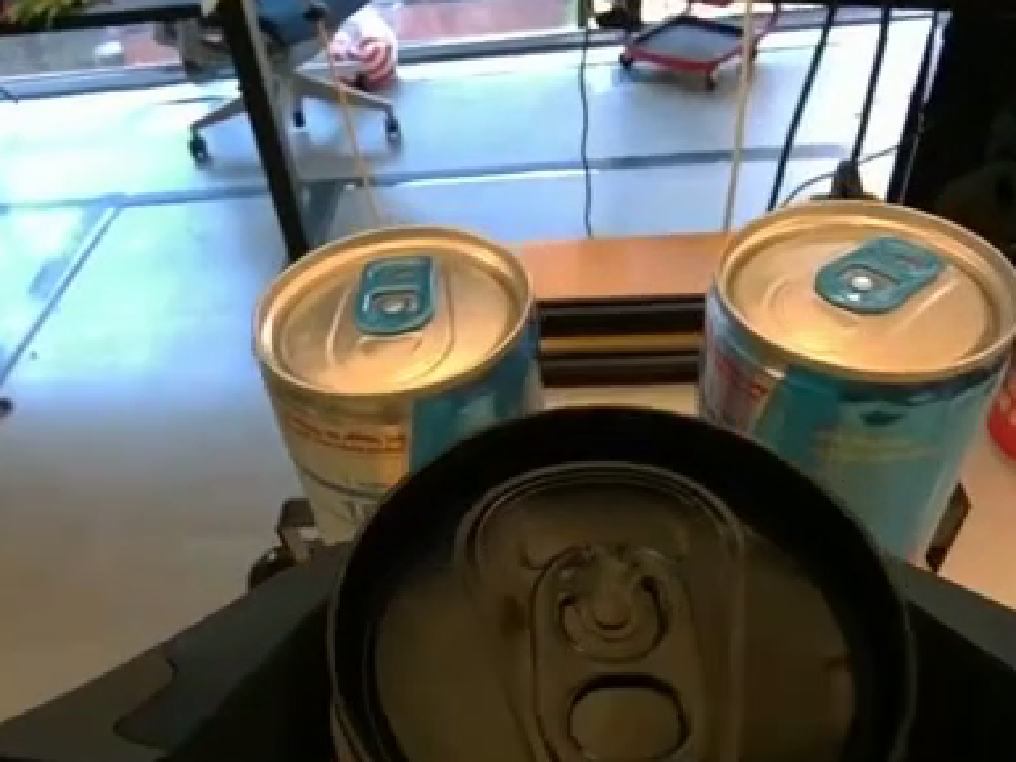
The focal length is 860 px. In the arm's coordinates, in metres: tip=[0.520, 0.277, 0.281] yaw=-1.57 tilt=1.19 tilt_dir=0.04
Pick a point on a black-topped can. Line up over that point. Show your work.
Black-topped can: at (616, 647)
Where the gripper would land: (569, 586)
Error right in the picture ≈ 0.004 m
Error up in the picture ≈ -0.022 m
Picture right, in the arm's axes = (cos(yaw), sin(yaw)) = (cos(-1.57), sin(-1.57)) = (0.001, -1.000)
Picture up, in the arm's axes = (-sin(yaw), cos(yaw)) = (1.000, 0.001)
Move = error right × picture right + error up × picture up = 0.004 × (0.001, -1.000) + (-0.022) × (1.000, 0.001) = (-0.022, -0.004) m
Goal = tip + move = (0.520, 0.277) + (-0.022, -0.004) = (0.498, 0.273) m
Length of the move = √((-0.022)² + (-0.004)²) = 0.022 m
Lined up before the move (within 0.02 m)? 0.022 ≥ 0.02, so no
